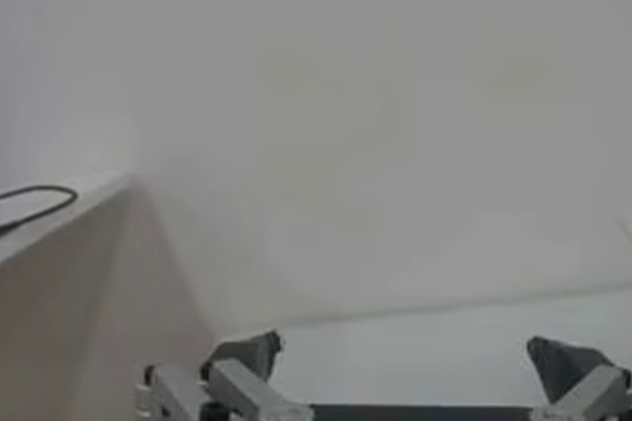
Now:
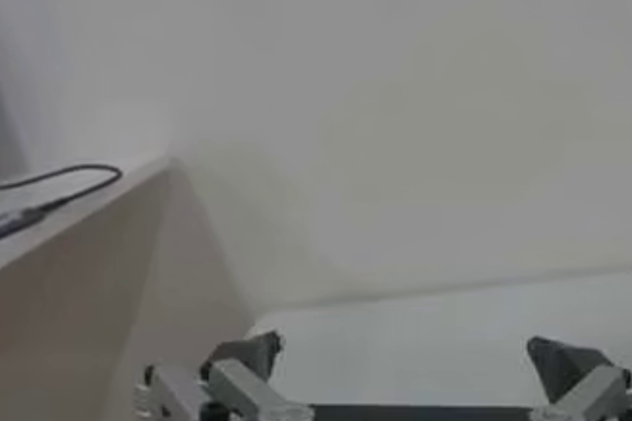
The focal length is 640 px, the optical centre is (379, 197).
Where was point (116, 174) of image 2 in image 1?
[72, 196]
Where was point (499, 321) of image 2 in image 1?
[456, 344]
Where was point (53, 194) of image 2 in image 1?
[4, 216]
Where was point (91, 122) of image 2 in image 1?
[49, 141]
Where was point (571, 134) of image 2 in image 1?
[528, 159]
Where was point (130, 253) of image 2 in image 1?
[88, 274]
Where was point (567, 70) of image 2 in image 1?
[524, 97]
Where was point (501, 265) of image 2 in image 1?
[460, 288]
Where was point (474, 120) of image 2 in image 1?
[433, 145]
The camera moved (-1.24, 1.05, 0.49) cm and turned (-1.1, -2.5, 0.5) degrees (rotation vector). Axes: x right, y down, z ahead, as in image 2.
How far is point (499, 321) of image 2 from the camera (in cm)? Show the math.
Same point in image 1: (456, 344)
Lens distortion: small
Corrected for the turn = (456, 344) rotated by (1.1, 2.5, -0.5) degrees = (485, 331)
Parallax in x = 485 - 499 = -14 px
Pixels from centre = 485 - 379 = 106 px
Depth = (focal length * move right - pixels from centre * move ahead) / parallax = (640 * (-1.24) - 106 * 0.49) / (-14) = (-793.6 - 51.94) / (-14) = -845.54 / (-14) = 60.4 cm
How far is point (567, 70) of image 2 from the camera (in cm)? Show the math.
Same point in image 1: (524, 97)
Lens distortion: small
Corrected for the turn = (524, 97) rotated by (1.1, 2.5, -0.5) degrees = (553, 82)
Parallax in x = 553 - 567 = -14 px
Pixels from centre = 553 - 379 = 174 px
Depth = (focal length * move right - pixels from centre * move ahead) / parallax = (640 * (-1.24) - 174 * 0.49) / (-14) = (-793.6 - 85.26) / (-14) = -878.86 / (-14) = 62.8 cm
